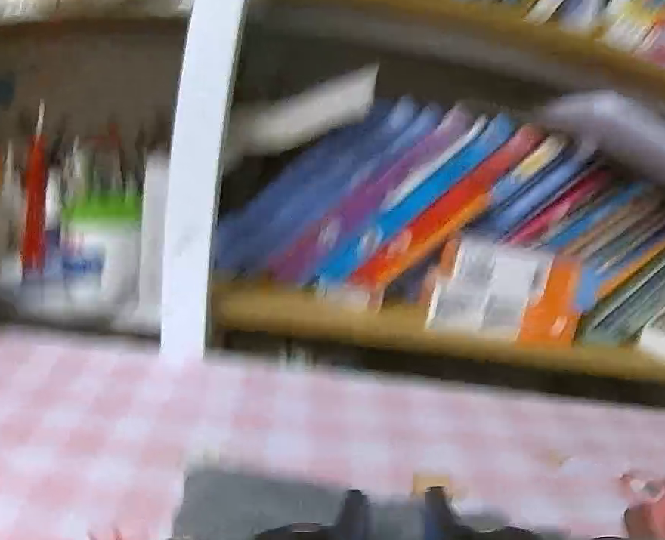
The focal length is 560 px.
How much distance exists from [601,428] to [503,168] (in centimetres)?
26.3

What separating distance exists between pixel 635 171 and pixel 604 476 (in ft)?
1.067

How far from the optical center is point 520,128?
1.708 feet

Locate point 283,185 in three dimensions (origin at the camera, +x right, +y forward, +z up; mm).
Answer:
(-48, 533, 81)

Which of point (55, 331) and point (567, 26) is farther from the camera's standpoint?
point (55, 331)

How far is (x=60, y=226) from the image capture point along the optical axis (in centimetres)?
51.4

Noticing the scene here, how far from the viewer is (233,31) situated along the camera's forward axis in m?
0.408

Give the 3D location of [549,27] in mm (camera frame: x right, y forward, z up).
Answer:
(174, 423, 213)

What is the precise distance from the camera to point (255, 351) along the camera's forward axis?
53.4cm

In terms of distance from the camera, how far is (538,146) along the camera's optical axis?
1.721 ft

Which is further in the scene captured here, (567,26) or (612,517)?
(567,26)

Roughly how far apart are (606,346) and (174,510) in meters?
0.451

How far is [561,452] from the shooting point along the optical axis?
389mm

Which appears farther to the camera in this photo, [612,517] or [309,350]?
[309,350]

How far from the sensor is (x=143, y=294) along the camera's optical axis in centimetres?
54.5

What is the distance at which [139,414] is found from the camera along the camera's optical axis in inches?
14.44

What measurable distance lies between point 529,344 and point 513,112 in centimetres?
23.7

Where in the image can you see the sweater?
[255,507]

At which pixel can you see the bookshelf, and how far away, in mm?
(477, 328), 501 mm
